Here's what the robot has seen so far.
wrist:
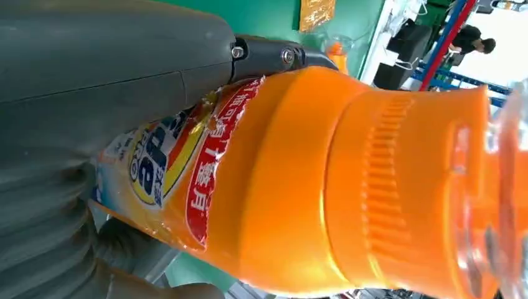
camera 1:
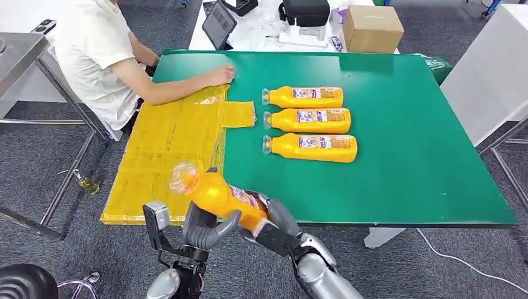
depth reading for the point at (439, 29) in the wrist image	2.06 m
